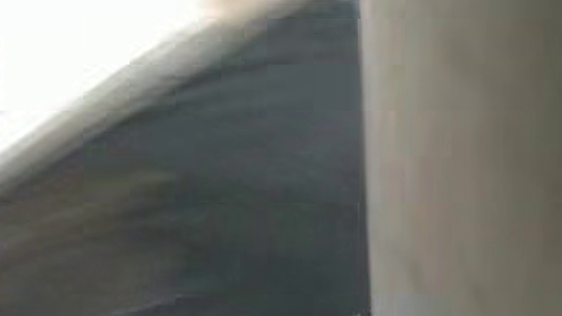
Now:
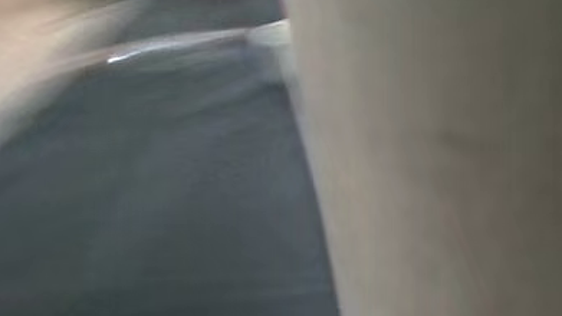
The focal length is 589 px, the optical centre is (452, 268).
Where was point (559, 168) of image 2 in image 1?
out of view
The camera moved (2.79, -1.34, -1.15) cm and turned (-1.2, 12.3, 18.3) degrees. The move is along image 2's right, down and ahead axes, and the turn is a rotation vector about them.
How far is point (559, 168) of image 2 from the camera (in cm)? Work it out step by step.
Match in image 1: out of view, so can't triangulate
Estimated depth ~ 4.5 cm
